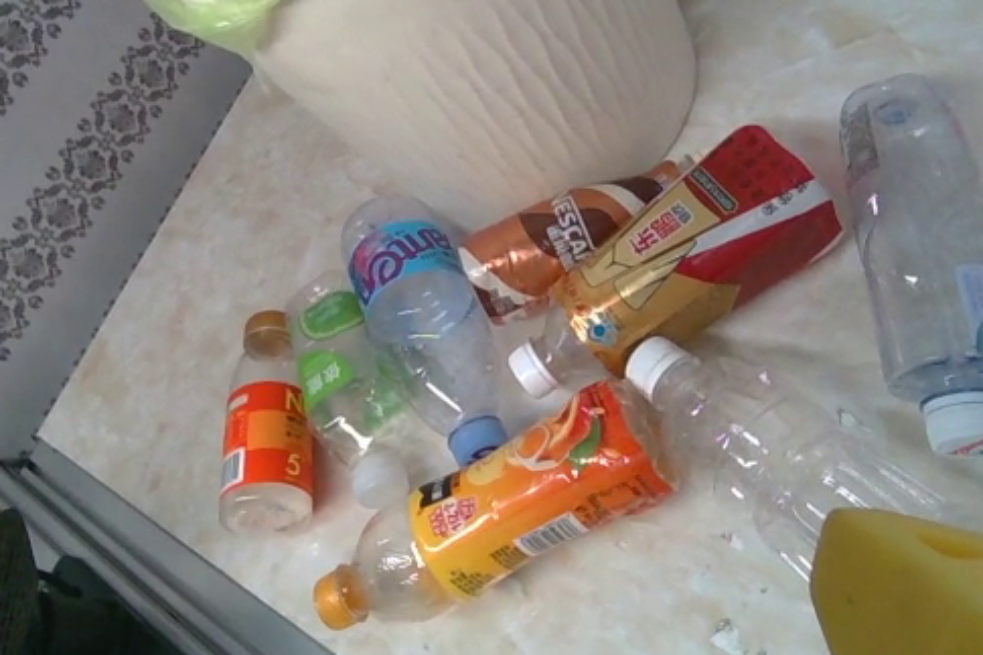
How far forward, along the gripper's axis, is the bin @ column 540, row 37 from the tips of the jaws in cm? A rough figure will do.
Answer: about 34cm
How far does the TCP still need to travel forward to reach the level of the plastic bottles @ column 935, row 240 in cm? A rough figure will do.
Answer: about 25cm
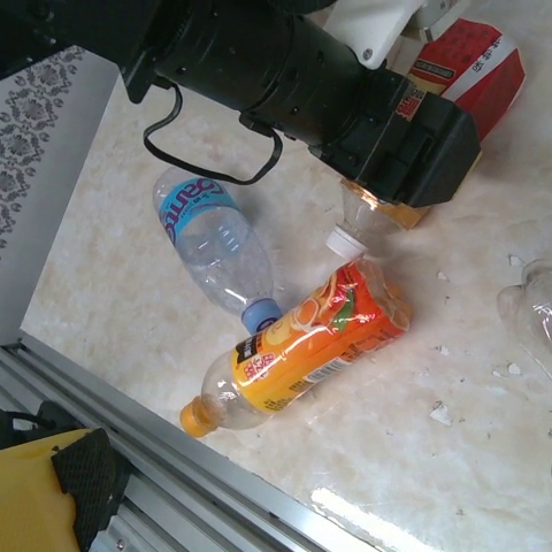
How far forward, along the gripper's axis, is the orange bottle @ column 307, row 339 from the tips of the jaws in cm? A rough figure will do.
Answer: about 19cm
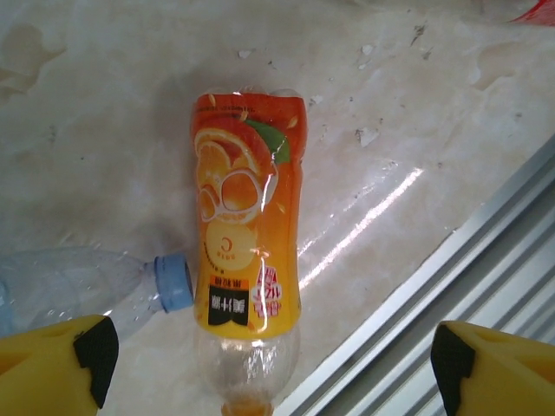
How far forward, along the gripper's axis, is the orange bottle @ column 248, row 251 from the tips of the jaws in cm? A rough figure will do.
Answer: about 7cm
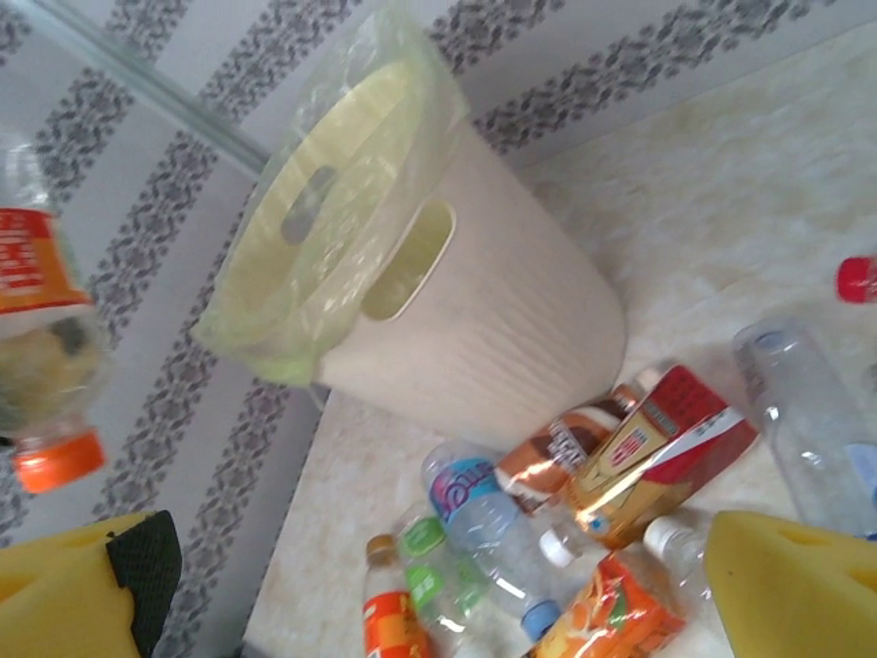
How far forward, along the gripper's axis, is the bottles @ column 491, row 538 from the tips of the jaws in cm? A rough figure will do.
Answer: about 27cm
